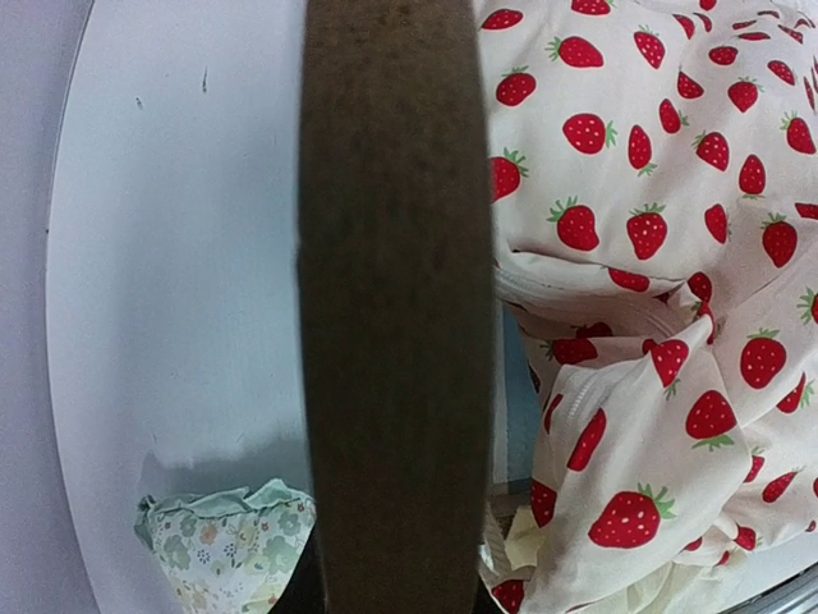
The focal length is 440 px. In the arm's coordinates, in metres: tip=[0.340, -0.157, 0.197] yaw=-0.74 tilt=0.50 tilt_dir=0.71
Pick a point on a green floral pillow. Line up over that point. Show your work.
Green floral pillow: at (228, 549)
Where the gripper would land: (376, 396)
Gap right in the picture ≈ -0.096 m
Gap up in the picture ≈ -0.097 m
Picture right, in the arm's axes = (cos(yaw), sin(yaw)) = (cos(-0.74), sin(-0.74)) = (0.738, -0.674)
Picture up, in the arm's axes = (-sin(yaw), cos(yaw)) = (0.674, 0.738)
Move = gap right * picture right + gap up * picture up = -0.096 * (0.738, -0.674) + (-0.097) * (0.674, 0.738) = (-0.136, -0.007) m
Target = tip + move = (0.340, -0.157) + (-0.136, -0.007) = (0.204, -0.164) m
Distance to move = sqrt((-0.136)^2 + (-0.007)^2) = 0.136 m
Already lined up (within 0.02 m)? 0.136 >= 0.02, so no
